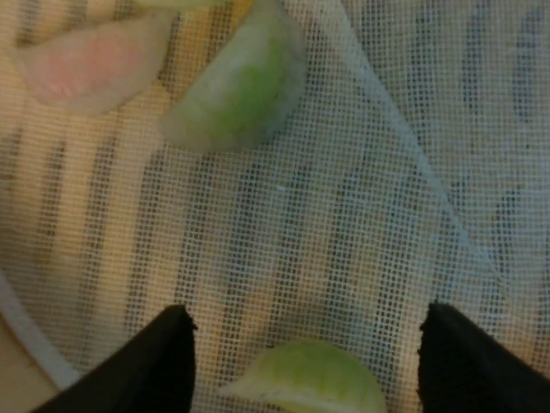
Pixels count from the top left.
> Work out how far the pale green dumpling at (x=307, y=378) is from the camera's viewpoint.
12.6 centimeters
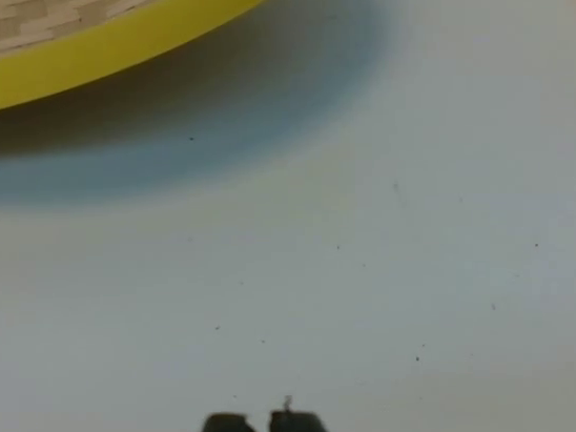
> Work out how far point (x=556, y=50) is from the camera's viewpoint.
43.8 centimeters
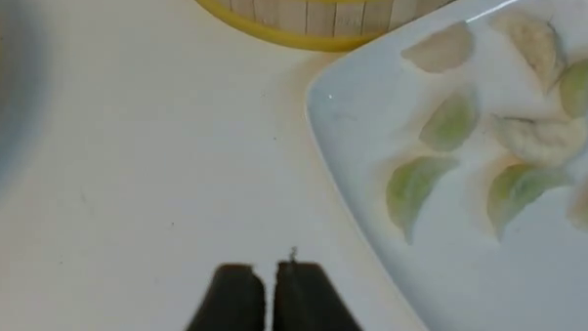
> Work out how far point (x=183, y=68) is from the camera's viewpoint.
57.2 centimeters
